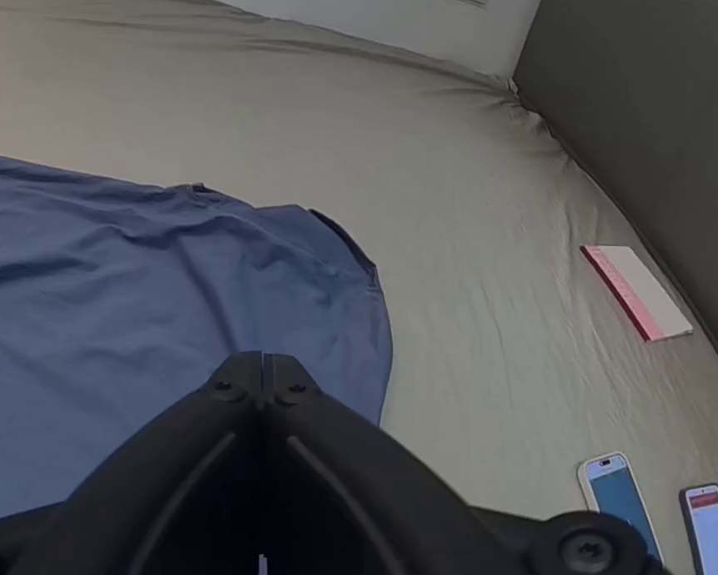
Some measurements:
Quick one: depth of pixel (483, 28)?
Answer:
1279 millimeters
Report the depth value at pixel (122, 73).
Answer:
686 millimeters
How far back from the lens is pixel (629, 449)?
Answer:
490 millimeters
